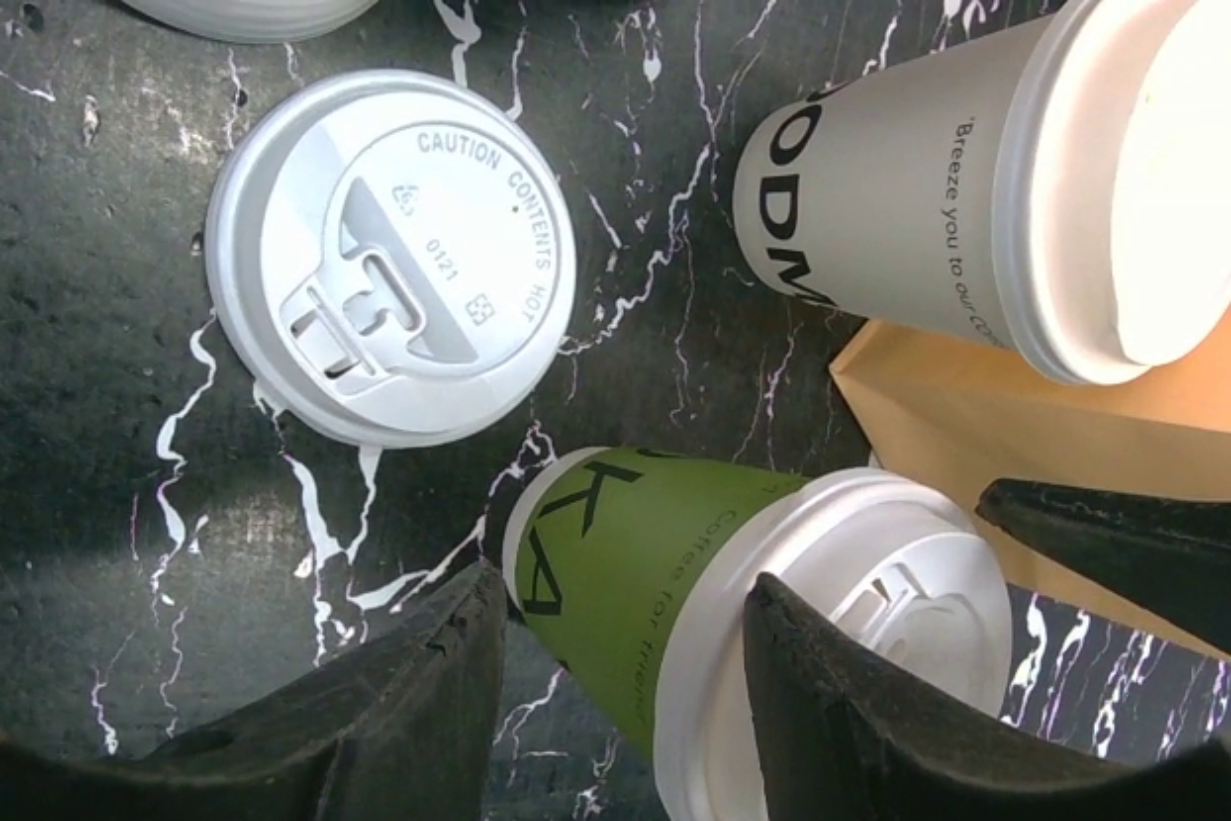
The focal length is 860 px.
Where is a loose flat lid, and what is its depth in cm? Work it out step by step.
Location: (394, 248)
Edges: (204, 259), (572, 259)
Span in the image = 572 - 204 = 368 px
Actual span: about 8.5 cm
Depth = focal length * actual span / span in the image = 860 * 8.5 / 368 = 19.9 cm
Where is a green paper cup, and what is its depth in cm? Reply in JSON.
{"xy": [644, 594], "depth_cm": 17.4}
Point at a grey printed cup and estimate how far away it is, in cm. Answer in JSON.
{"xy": [998, 179], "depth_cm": 17.2}
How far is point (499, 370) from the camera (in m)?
0.215
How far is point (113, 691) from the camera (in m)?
0.199
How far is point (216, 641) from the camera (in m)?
0.210
